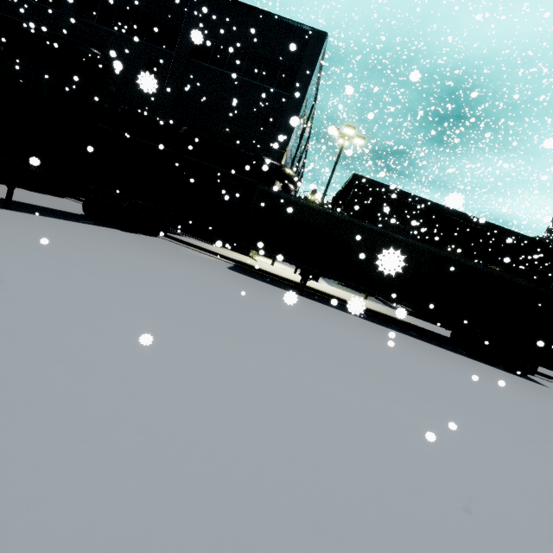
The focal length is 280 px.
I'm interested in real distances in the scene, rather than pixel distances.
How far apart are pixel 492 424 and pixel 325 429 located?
435 cm

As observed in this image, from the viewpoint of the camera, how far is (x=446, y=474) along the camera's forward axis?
10.7 ft

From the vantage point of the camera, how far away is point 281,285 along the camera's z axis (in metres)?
13.4

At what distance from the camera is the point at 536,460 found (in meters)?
4.54

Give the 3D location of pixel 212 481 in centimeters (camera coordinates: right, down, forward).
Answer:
(-49, 157, 211)

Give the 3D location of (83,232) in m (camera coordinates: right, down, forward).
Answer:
(-6.43, -1.48, 9.21)

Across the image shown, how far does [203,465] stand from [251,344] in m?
2.79

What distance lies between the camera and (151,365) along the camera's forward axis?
3303 mm

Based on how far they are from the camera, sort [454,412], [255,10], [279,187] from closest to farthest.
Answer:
[454,412] → [255,10] → [279,187]

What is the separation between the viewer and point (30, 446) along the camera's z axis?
6.20 ft

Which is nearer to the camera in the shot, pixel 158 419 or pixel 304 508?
pixel 304 508

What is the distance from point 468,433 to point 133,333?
5608mm

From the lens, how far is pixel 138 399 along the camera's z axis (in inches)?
105

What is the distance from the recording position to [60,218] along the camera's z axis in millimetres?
10094

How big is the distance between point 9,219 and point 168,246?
5636mm

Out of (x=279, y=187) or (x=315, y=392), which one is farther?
(x=279, y=187)

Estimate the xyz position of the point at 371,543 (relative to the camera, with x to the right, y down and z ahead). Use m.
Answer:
(0.71, 2.02, 2.09)

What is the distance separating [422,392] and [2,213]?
11656mm

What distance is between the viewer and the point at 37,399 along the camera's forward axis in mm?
2277

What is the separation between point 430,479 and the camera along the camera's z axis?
3.10m

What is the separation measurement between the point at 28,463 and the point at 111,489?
552mm

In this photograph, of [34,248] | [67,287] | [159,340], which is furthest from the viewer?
[34,248]

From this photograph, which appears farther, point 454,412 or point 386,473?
point 454,412
